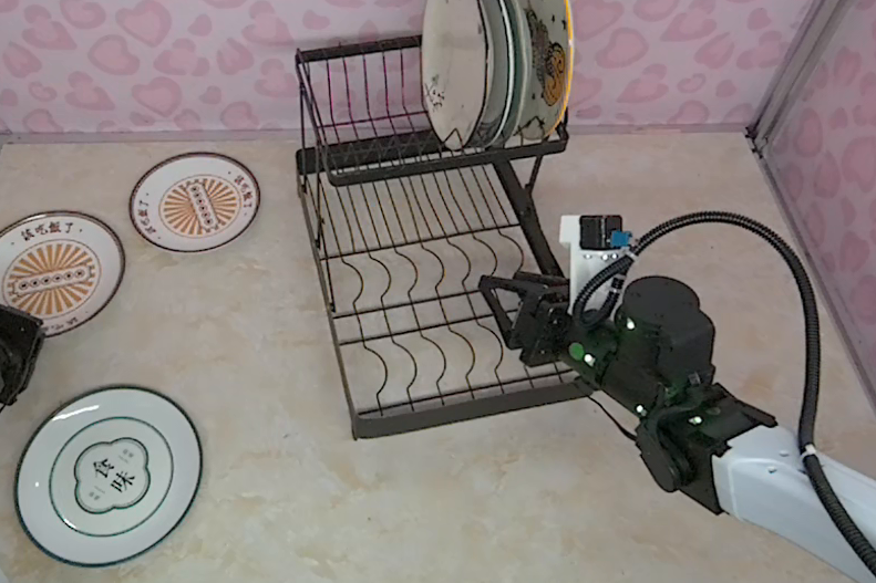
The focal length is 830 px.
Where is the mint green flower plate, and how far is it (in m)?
(522, 111), 0.836 m
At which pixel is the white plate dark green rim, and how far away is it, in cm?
(497, 10), 80.9 cm
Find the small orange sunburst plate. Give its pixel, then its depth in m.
(188, 199), 1.152 m
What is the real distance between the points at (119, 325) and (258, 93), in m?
0.394
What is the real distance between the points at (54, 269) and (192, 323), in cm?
20.0
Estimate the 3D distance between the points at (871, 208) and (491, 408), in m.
0.567
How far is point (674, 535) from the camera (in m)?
0.859
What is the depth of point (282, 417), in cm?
94.7
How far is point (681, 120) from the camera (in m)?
1.258
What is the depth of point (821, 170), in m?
1.150
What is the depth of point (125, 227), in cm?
111.8
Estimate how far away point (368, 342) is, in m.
0.982
